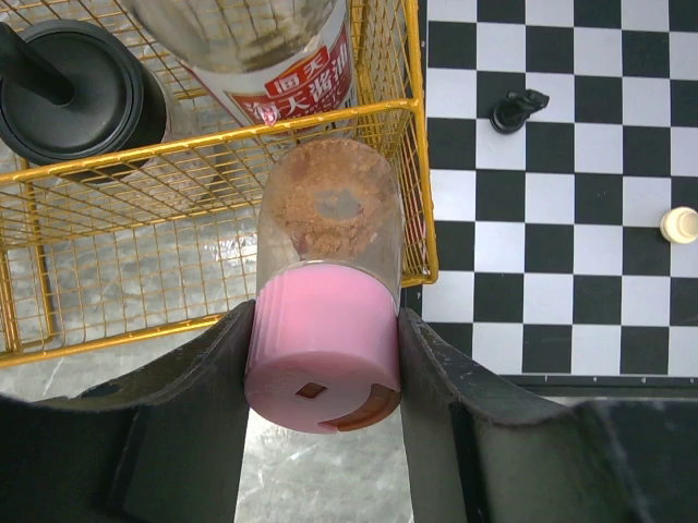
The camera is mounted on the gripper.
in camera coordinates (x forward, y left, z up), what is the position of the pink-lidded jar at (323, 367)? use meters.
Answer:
(0.117, 0.007, -0.028)
